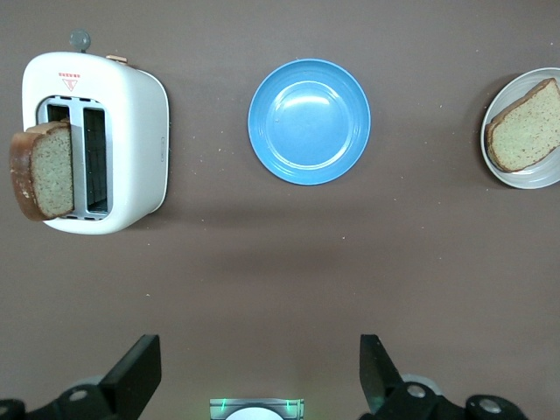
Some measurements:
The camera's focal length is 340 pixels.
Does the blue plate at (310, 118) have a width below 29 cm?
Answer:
yes
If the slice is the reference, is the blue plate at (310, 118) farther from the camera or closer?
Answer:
farther
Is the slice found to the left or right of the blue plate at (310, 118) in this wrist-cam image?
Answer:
left
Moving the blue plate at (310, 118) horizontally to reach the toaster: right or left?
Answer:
left
